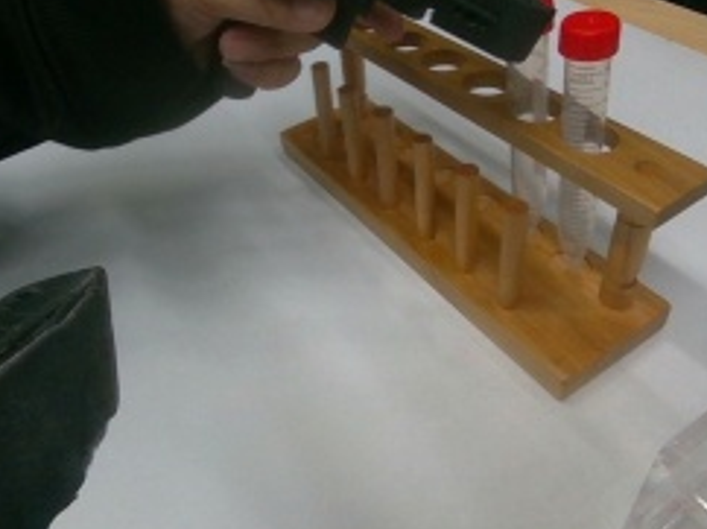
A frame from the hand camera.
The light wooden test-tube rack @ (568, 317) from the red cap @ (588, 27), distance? ~12.0 cm
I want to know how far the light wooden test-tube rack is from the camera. Roughly 27.7 cm from the viewpoint.
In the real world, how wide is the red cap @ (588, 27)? The red cap @ (588, 27): about 1.9 cm.
